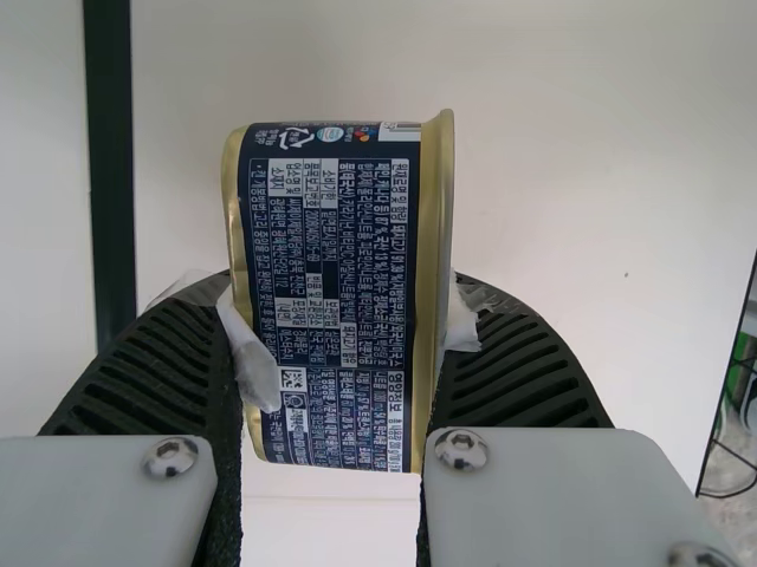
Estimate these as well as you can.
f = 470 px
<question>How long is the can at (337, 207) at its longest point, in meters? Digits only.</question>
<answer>0.080</answer>
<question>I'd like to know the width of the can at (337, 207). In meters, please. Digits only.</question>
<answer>0.047</answer>
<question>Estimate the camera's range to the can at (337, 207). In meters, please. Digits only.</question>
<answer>0.095</answer>
